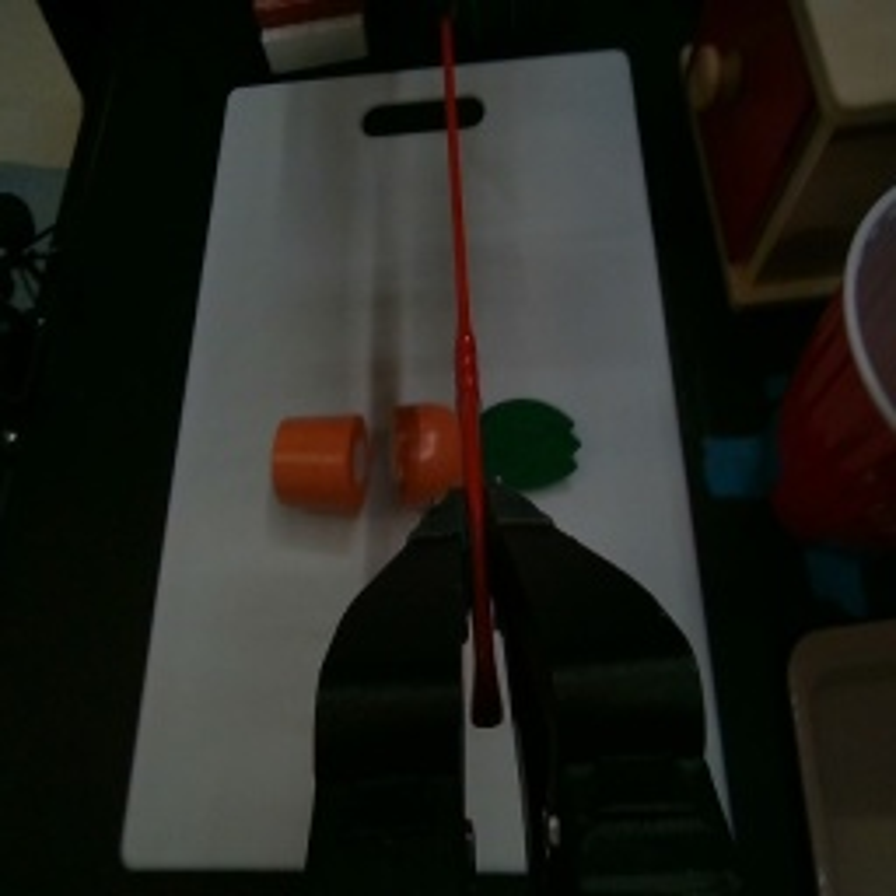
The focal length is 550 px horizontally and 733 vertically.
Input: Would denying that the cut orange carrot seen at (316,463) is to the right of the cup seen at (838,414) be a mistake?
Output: No
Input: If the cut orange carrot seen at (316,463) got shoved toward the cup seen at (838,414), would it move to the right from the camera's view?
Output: Yes
